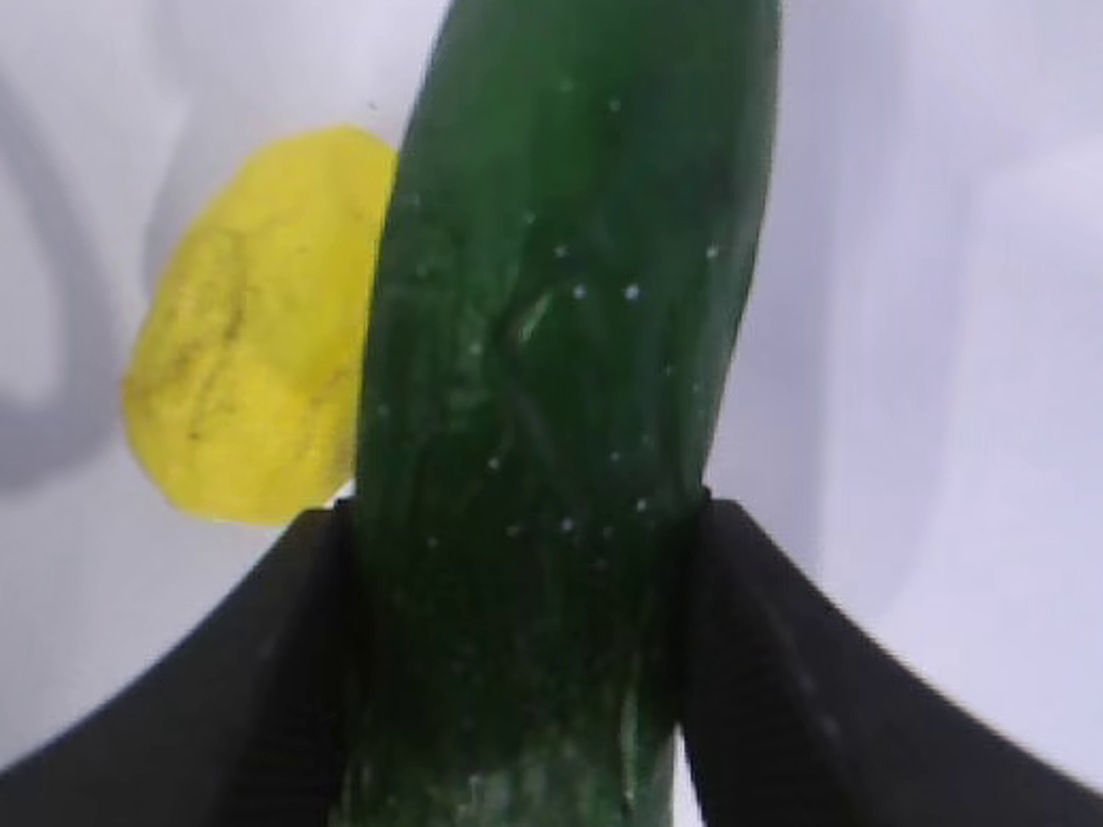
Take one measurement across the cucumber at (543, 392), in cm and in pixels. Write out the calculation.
Actual size ≈ 3.8 cm
Opposite edges: (364, 369), (716, 416)
Apparent size = √((716 - 364)² + (416 - 369)²) = 355 px
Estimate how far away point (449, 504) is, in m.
0.102
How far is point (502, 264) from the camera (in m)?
0.099
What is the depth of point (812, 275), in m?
0.190
